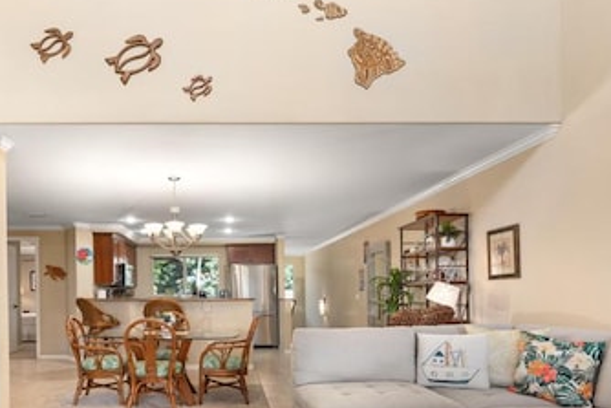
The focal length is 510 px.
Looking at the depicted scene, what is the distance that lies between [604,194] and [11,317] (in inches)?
370

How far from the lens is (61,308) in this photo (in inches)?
326

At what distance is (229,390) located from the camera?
5.61 metres

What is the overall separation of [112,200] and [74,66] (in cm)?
317

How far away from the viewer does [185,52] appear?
3.69 meters

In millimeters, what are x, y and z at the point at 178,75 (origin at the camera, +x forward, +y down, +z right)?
(3658, -857, -883)

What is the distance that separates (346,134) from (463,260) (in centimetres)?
213

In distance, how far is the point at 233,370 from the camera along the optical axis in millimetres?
4940

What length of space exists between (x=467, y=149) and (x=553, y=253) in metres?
1.17

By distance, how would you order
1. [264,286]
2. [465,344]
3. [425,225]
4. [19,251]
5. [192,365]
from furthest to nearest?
[264,286] > [19,251] > [192,365] > [425,225] > [465,344]

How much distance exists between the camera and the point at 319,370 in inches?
136

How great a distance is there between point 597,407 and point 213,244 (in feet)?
29.8

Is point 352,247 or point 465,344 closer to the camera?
point 465,344

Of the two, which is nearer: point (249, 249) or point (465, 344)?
point (465, 344)

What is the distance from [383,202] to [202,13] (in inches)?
156

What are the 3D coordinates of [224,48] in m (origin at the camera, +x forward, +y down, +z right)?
(3.71, -1.05, -0.57)

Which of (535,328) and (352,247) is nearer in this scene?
(535,328)

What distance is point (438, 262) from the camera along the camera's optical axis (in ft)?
18.0

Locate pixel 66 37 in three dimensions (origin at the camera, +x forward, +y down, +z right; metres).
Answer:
(3.62, -1.10, -1.63)

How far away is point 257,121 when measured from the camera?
370 cm

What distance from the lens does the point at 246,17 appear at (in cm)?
375

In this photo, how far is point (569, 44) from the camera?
3.76 meters

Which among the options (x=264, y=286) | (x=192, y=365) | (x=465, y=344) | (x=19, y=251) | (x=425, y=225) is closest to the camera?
(x=465, y=344)
